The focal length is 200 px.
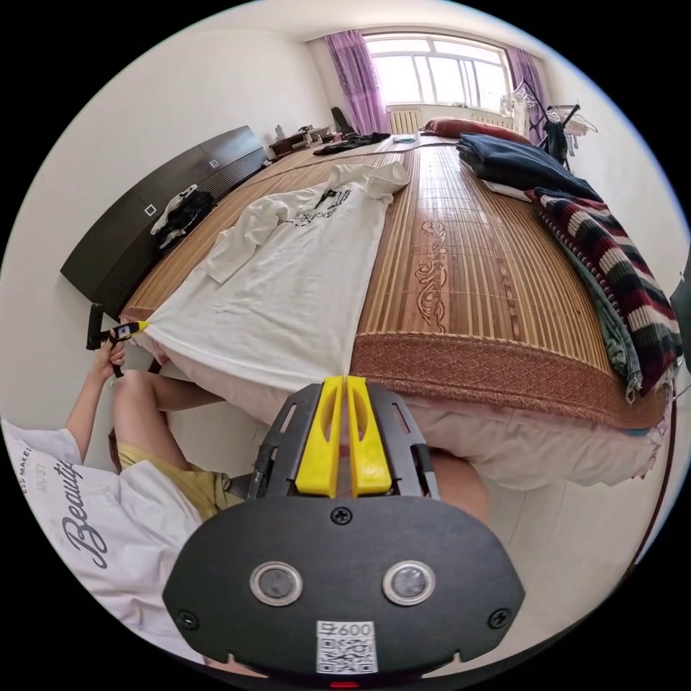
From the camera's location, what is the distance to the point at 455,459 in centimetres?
21.6
